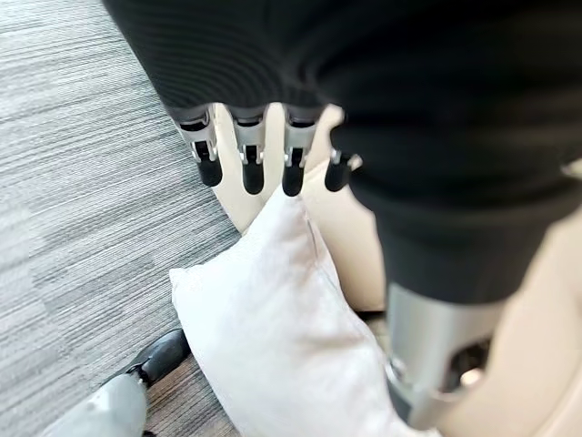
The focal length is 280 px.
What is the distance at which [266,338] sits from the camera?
372mm

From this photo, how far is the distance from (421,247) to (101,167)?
0.74 meters

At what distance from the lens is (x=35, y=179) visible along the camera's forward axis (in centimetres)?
58.4

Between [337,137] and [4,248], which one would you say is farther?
[4,248]

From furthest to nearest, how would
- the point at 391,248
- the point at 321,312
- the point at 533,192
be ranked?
the point at 321,312
the point at 391,248
the point at 533,192

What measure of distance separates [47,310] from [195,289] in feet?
0.90

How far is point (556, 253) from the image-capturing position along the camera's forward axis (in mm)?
385

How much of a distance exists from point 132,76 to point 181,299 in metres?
0.56

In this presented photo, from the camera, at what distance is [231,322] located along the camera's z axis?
424 mm

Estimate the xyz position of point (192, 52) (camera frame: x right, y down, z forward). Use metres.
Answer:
(-0.025, -0.044, 0.069)

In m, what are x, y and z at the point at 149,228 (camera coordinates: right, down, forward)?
(-0.322, -0.013, 0.622)

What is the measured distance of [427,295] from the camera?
7.3 cm

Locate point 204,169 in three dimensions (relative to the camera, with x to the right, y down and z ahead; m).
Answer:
(-0.054, -0.038, 0.166)

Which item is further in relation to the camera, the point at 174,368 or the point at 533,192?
the point at 174,368

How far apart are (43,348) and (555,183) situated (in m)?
0.72

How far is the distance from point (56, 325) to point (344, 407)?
21.42 inches

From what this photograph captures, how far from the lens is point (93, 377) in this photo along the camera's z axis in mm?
528

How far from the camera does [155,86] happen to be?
3.31 inches

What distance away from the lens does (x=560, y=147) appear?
48 millimetres

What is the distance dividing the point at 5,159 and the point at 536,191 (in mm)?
838

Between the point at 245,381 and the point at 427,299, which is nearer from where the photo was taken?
the point at 427,299

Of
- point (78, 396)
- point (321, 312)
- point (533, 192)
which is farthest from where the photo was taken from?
point (78, 396)

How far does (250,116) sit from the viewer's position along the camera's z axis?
10.8 cm
